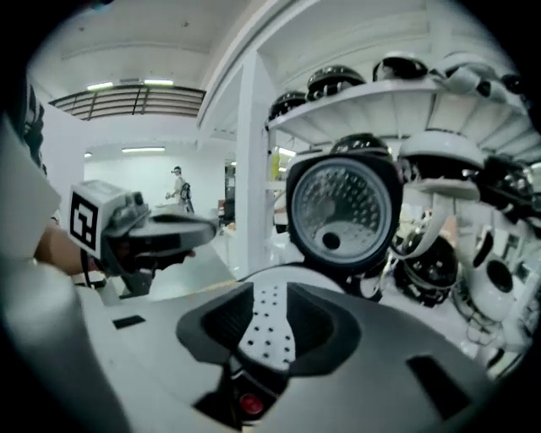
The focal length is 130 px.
Query: What's the depth to the spot at pixel (x=177, y=161) (meters)? A rough figure will do.
Result: Estimated at 3.2 m.
Query: is the spot at pixel (x=198, y=186) closer than 2 m to the camera
Reply YES or NO.
Result: NO
Query: Please report the distance between the lens and the spot at pixel (x=315, y=154). (Unit: meters) A rough figure will do.
Result: Looks like 0.6 m.
Query: Looking at this photo, what's the depth of the spot at pixel (x=231, y=118) (meters)? A rough figure will do.
Result: Somewhere near 2.2 m.
Query: Hey, which is nearer the camera, the spot at pixel (x=198, y=134) or the spot at pixel (x=184, y=246)?
Result: It looks like the spot at pixel (x=184, y=246) is nearer.
Query: Need depth of the spot at pixel (x=312, y=115) from the camera. (Unit: meters) A rough figure will do.
Result: Its depth is about 0.6 m.
